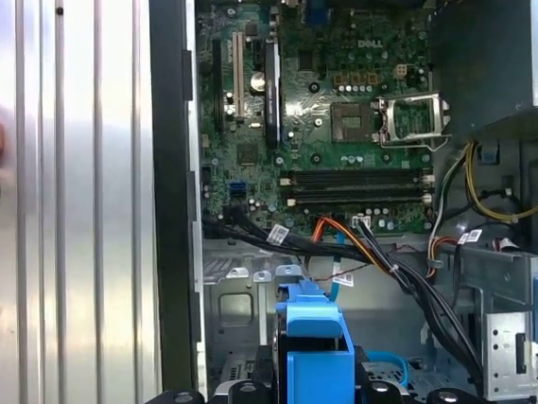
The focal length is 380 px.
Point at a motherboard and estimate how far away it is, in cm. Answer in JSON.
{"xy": [295, 74], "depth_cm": 39.8}
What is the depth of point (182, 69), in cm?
23.3
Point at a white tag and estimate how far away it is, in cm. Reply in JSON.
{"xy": [280, 232], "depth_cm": 32.2}
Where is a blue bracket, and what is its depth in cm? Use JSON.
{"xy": [320, 375], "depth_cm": 11.4}
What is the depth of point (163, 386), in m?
0.23
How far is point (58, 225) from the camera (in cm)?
39.9
